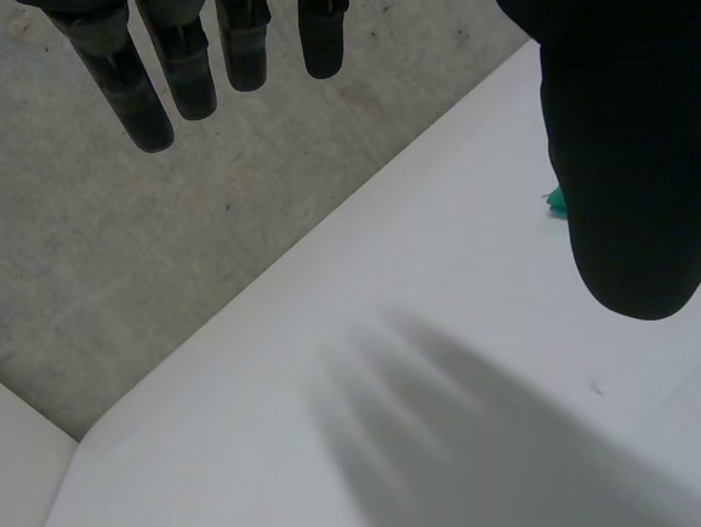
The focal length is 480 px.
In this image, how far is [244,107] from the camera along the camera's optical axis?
0.621 m

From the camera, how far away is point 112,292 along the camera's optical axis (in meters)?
0.612

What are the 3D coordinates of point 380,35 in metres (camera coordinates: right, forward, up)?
(0.041, 0.660, 0.318)

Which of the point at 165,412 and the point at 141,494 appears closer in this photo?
the point at 141,494

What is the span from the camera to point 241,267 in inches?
25.97

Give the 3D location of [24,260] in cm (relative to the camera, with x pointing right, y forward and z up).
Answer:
(-40.3, 57.4, 0.4)

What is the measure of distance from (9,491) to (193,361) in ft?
0.715

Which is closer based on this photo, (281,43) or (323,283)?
(323,283)

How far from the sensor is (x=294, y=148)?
65.2 centimetres

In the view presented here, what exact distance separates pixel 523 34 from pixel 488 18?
0.213 feet

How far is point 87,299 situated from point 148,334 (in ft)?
0.292

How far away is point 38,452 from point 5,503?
0.282ft

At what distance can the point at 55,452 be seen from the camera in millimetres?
570

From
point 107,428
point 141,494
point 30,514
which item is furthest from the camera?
point 107,428

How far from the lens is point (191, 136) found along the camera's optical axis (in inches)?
23.90

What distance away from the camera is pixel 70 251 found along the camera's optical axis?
1.929 feet

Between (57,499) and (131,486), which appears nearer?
(131,486)

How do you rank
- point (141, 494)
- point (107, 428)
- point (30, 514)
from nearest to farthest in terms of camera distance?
point (141, 494) → point (30, 514) → point (107, 428)

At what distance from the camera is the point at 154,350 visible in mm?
643

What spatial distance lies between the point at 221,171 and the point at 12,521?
441mm

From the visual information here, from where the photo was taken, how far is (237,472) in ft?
1.097

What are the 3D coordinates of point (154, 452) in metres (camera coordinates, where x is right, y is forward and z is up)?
(-0.184, 0.441, -0.177)

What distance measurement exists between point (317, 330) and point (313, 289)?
3.27 inches
